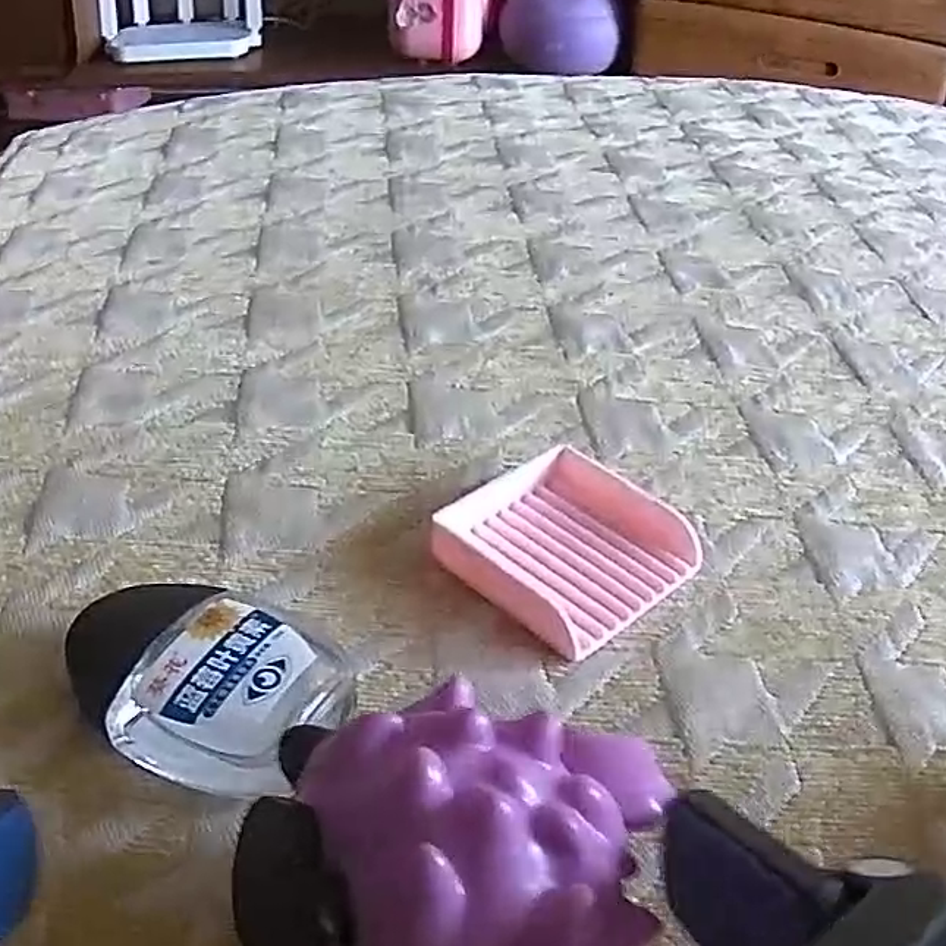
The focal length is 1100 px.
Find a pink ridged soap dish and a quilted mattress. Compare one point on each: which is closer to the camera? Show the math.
Pink ridged soap dish: pixel (568, 549), depth ≈ 22.7 cm
Quilted mattress: pixel (583, 299), depth ≈ 31.9 cm
Compare the depths: 22.7 < 31.9
Closer: pink ridged soap dish
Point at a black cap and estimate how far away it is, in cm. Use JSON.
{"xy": [126, 649], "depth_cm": 19.2}
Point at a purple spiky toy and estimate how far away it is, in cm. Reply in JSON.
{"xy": [480, 857], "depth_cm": 12.5}
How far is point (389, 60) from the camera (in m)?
1.544
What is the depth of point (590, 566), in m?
0.224
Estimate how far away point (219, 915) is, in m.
0.167
